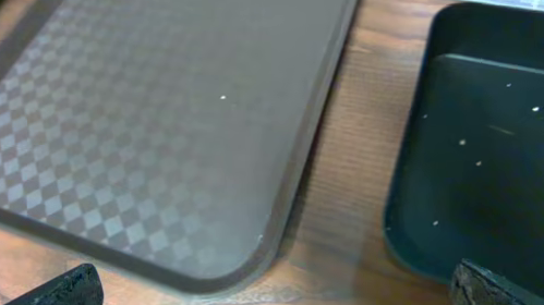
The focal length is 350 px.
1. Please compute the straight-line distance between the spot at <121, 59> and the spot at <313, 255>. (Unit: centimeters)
23.3 centimeters.
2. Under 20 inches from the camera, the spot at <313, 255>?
Yep.
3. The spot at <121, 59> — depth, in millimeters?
309 millimeters.
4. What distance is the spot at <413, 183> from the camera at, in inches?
9.0 inches.
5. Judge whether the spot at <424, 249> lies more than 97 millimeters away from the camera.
Yep.
